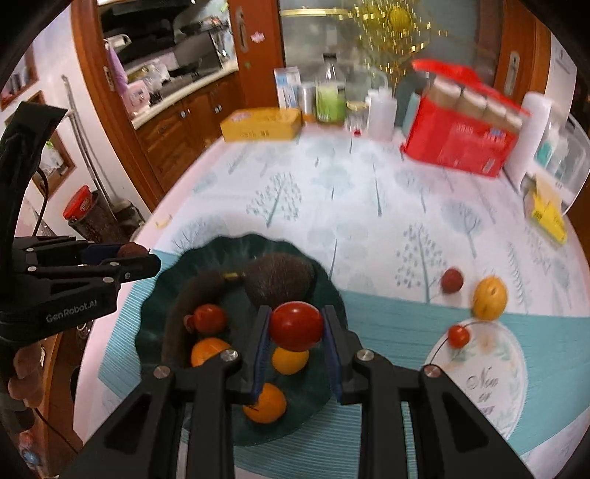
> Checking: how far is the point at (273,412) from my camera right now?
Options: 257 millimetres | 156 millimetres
156 millimetres
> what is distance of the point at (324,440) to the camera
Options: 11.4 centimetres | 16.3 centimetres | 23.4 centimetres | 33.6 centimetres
16.3 centimetres
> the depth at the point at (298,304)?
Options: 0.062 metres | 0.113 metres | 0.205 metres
0.113 metres
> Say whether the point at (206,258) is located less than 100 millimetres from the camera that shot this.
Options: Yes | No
No
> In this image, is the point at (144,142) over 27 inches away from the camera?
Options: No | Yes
Yes
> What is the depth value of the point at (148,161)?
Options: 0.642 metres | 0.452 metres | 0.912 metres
0.912 metres
